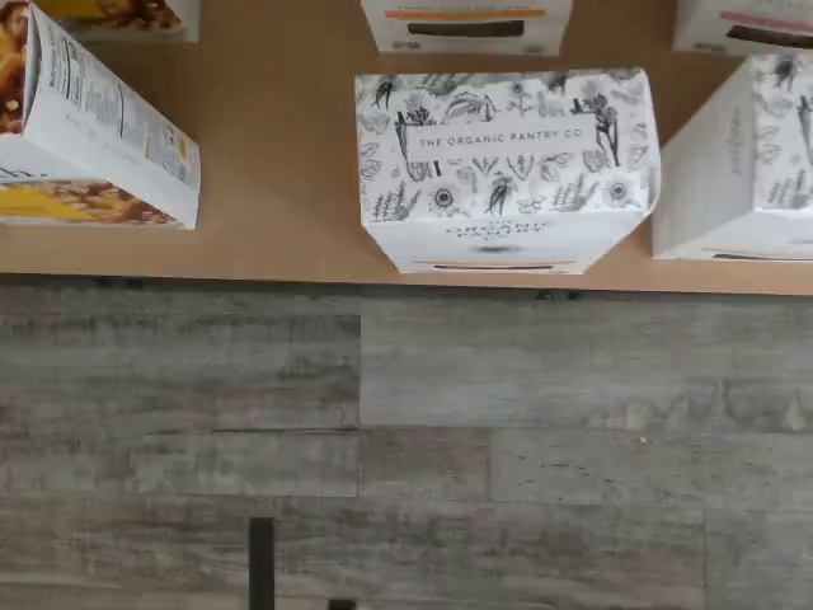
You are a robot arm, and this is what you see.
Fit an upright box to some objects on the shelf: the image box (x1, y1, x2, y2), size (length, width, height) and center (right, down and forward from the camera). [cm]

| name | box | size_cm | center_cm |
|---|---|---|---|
| white patterned box | [356, 69, 661, 273] | [12.2, 6.6, 19.1] | [4.7, -5.5, 40.4] |

